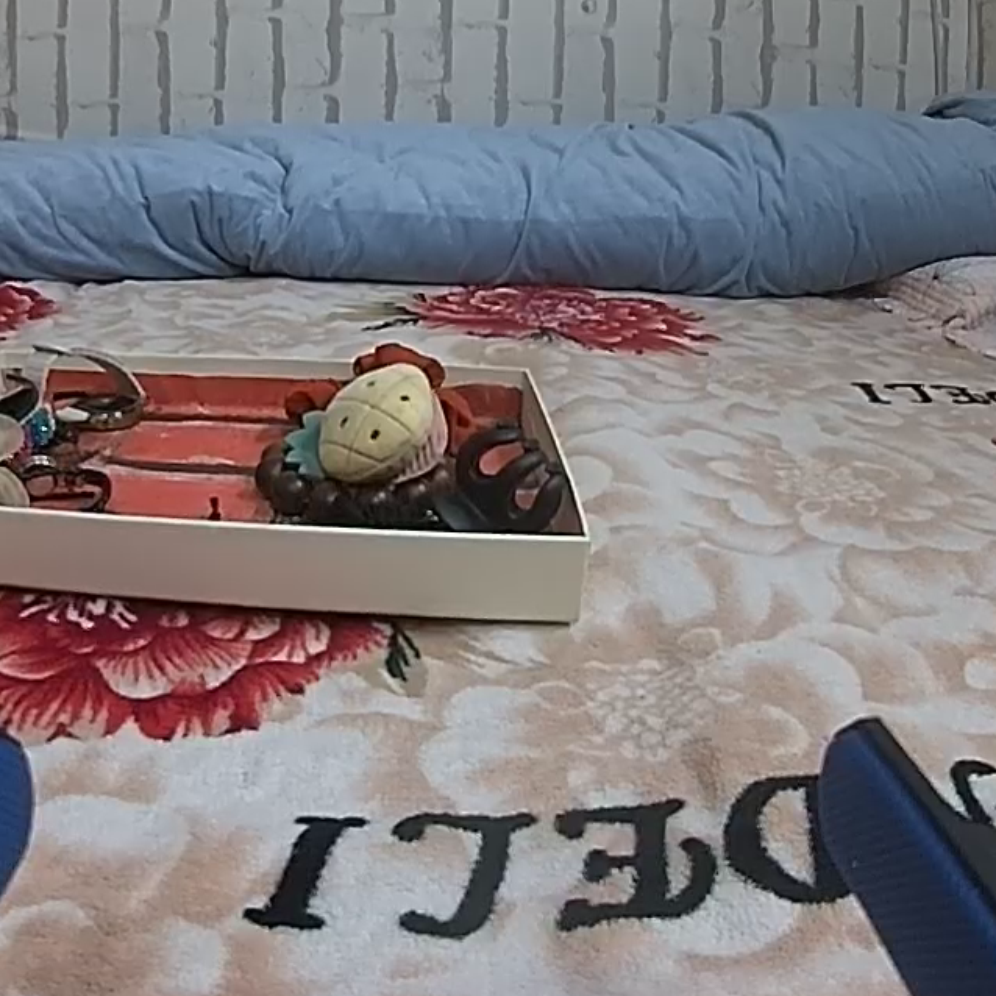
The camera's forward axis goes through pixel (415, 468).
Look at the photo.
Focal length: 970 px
What are the coordinates, in millimetres, of the round cream plush charm in a camera-centered frame with axes x right, y up, z backward? Answer: [-15, 12, -411]
